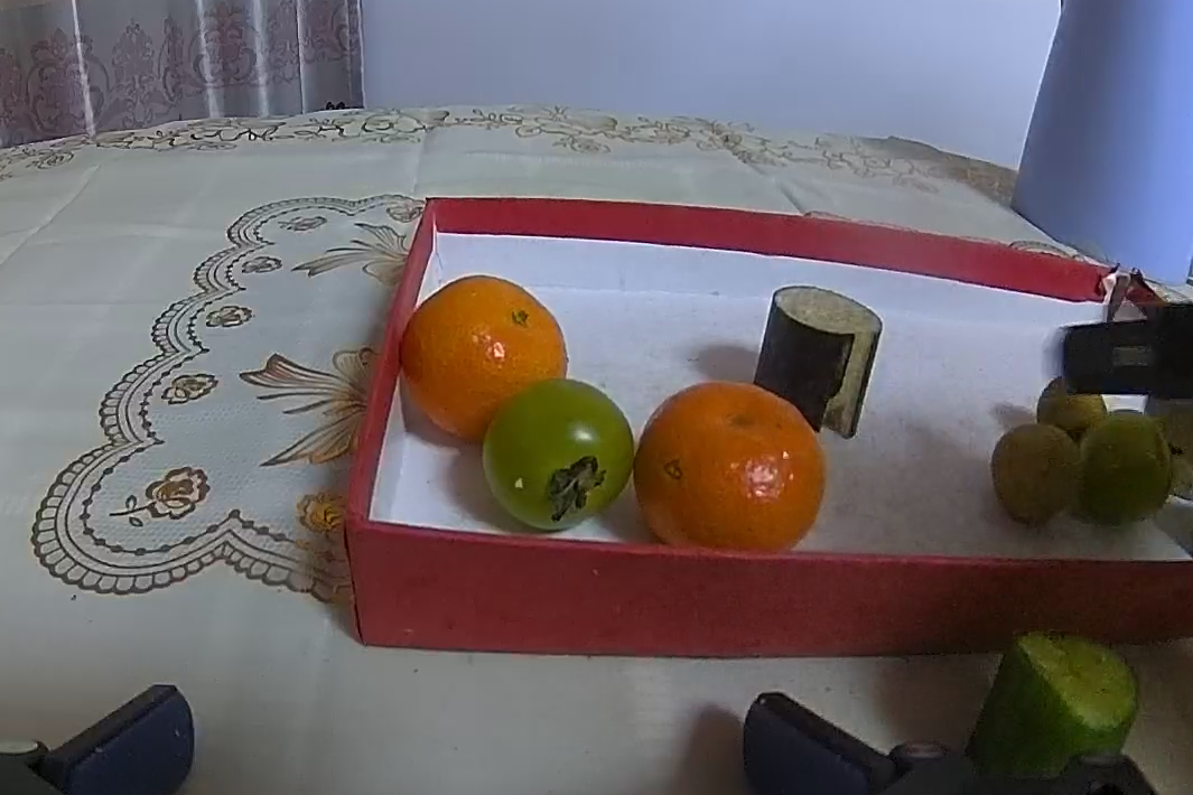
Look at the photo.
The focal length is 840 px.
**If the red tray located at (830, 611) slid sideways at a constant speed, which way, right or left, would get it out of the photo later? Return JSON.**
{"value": "left"}

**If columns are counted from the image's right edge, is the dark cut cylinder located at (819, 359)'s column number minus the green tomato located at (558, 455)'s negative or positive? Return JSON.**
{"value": "negative"}

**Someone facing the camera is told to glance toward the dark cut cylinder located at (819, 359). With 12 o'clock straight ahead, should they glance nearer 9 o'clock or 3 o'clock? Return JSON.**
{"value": "9 o'clock"}

